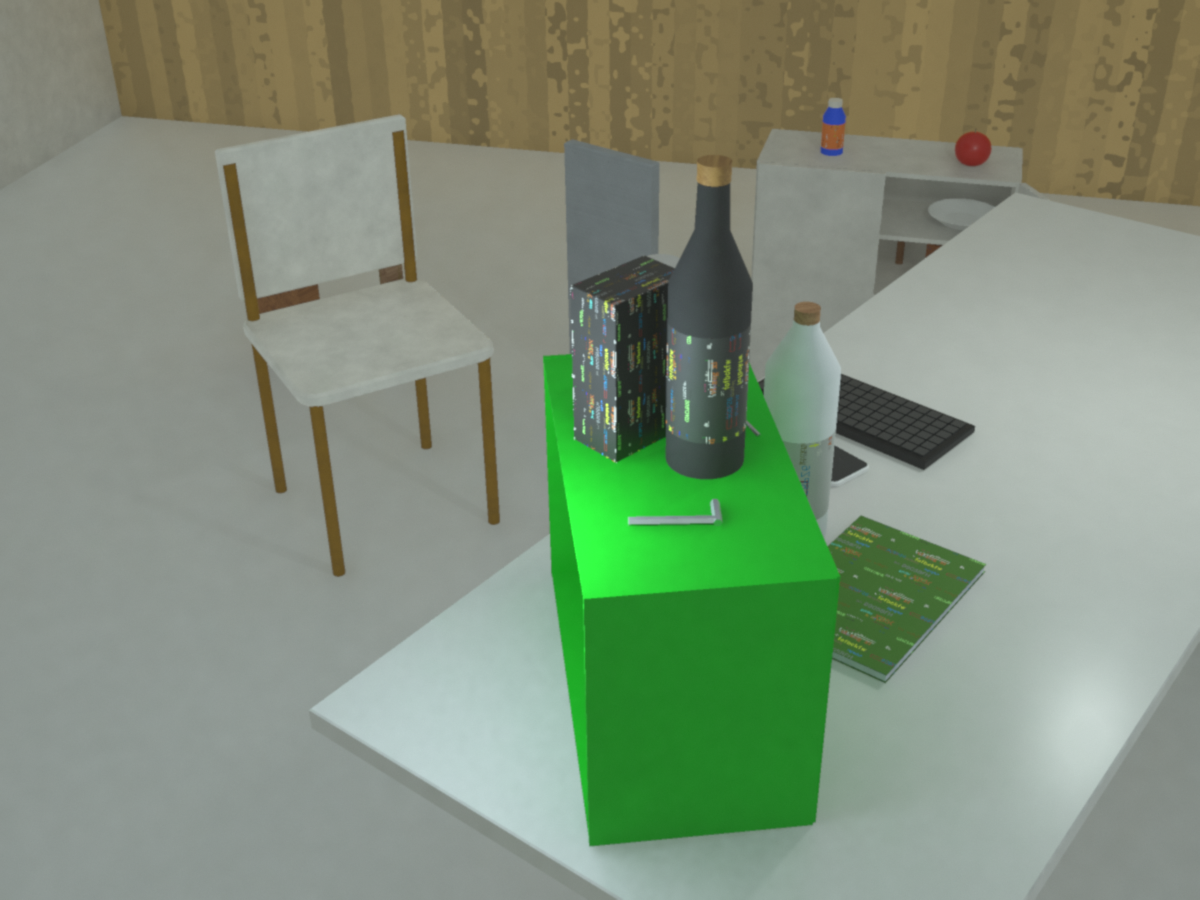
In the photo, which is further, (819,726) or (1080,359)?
(1080,359)

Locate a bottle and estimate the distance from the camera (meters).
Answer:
(708,337), 1.247 meters

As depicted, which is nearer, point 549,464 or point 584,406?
point 584,406

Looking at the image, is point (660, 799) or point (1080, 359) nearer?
point (660, 799)

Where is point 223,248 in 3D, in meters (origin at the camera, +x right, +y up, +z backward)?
(-1.225, 0.655, -4.566)

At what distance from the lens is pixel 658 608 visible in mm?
1191

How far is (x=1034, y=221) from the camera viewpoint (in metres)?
2.58

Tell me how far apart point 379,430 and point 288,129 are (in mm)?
2367

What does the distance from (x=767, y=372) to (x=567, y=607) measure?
35.9 centimetres

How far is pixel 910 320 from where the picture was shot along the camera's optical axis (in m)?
2.25

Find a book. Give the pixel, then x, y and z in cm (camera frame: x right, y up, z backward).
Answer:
[892,594], at (34.1, -16.8, -163.6)

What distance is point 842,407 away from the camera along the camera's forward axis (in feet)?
6.53

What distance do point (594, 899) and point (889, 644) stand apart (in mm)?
460

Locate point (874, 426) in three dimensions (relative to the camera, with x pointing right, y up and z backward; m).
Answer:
(0.380, 0.033, -1.944)

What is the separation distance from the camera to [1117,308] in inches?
89.67

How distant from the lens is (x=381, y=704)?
150.6 centimetres

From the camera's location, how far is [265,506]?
3.31 meters

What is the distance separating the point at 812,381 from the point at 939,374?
560 mm

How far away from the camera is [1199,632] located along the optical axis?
1.60 meters
